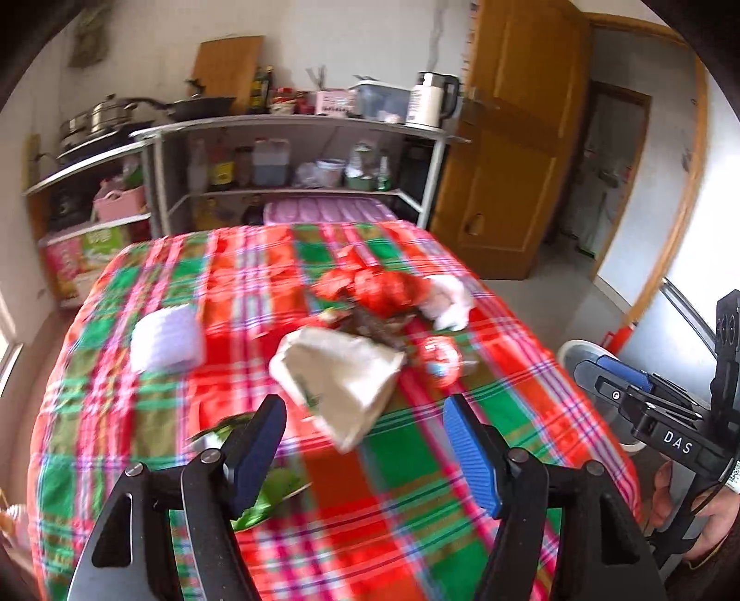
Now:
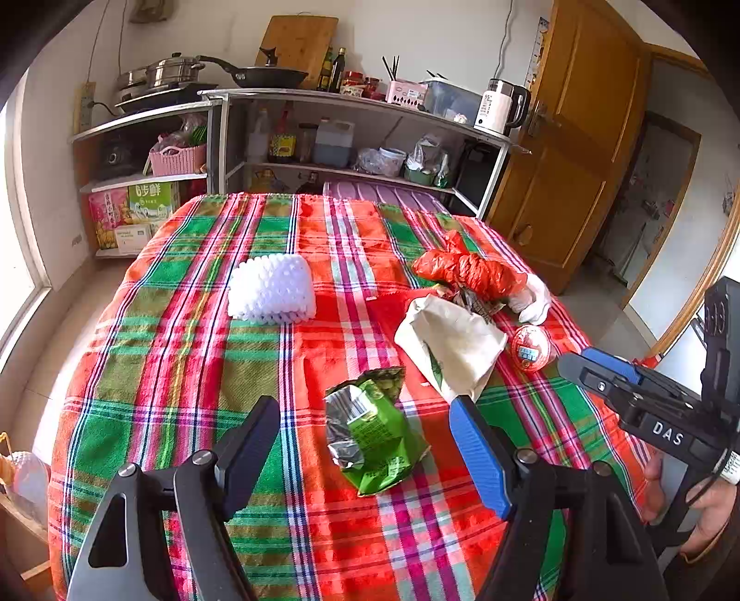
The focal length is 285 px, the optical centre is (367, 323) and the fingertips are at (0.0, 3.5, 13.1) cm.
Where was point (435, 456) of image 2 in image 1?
[316, 492]
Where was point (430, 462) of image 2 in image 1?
[309, 499]
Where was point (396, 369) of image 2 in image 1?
[253, 413]
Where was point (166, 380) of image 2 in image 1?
[95, 432]
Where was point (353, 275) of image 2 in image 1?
[251, 311]
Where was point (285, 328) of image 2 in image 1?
[183, 376]
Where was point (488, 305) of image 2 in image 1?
[394, 319]
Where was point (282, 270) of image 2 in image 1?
[167, 324]
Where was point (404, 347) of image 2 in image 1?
[283, 384]
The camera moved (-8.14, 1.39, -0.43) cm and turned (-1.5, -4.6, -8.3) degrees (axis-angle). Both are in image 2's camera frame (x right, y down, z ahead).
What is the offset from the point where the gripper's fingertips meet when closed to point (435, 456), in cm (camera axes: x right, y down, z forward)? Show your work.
Same point in image 1: (316, 492)
Lens distortion: too large to triangulate
Depth ≈ 17.2 cm
Right of the camera ≈ 4.6 cm
Down from the camera ≈ 8.9 cm
From the fingertips = (right, down, depth) - fingertips = (4.6, 8.9, 17.2) - (0.0, 3.5, 13.1) = (4.6, 5.4, 4.1) cm
Would the fingertips close on that exact spot? no
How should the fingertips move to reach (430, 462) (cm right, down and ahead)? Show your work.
Same point in image 1: (309, 499)
Lens distortion: too large to triangulate
Depth ≈ 16.7 cm
Right of the camera ≈ 4.1 cm
Down from the camera ≈ 9.1 cm
From the fingertips = (right, down, depth) - fingertips = (4.1, 9.1, 16.7) - (0.0, 3.5, 13.1) = (4.1, 5.6, 3.6) cm
Would the fingertips close on that exact spot? no
